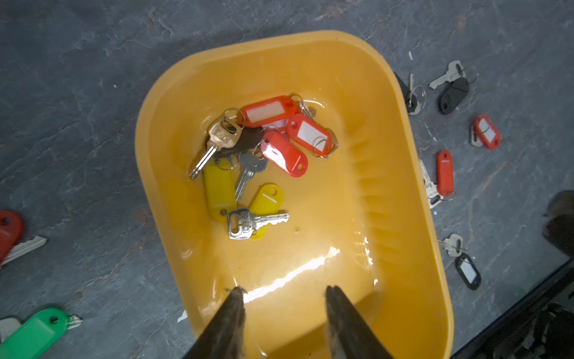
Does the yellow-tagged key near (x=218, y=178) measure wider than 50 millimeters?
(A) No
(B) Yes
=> (A)
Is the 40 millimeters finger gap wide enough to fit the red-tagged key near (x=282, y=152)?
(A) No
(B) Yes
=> (B)
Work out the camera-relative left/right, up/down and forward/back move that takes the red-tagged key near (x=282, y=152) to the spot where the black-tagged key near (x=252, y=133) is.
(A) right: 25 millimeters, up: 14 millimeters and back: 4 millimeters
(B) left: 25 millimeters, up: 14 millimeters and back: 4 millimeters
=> (B)
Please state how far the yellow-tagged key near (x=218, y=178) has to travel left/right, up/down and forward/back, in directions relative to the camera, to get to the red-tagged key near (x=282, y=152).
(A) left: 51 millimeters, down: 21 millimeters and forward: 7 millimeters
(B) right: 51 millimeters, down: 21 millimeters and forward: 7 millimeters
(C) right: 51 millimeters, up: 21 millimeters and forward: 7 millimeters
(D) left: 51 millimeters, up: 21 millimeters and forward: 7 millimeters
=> (C)
